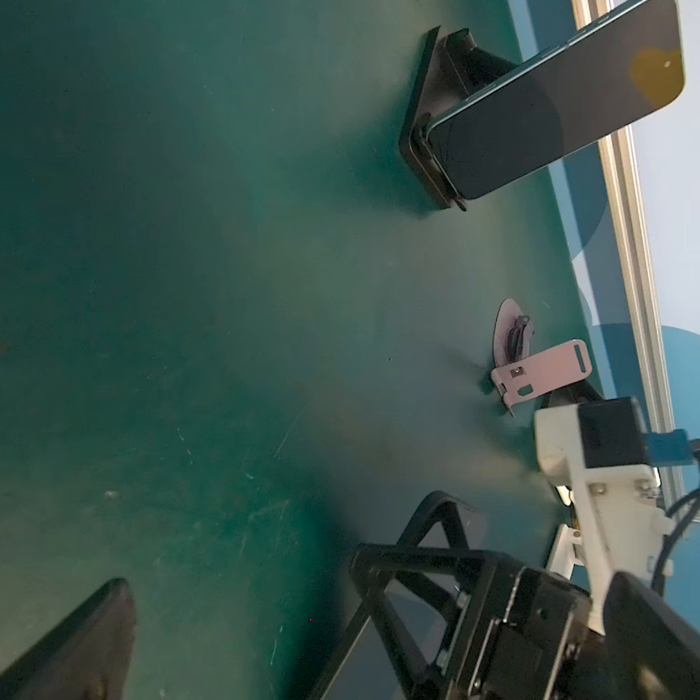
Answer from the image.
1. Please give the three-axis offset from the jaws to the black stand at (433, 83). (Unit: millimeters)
50 mm right, 83 mm up and 305 mm forward to reach the black stand at (433, 83).
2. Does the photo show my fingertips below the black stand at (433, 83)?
Yes.
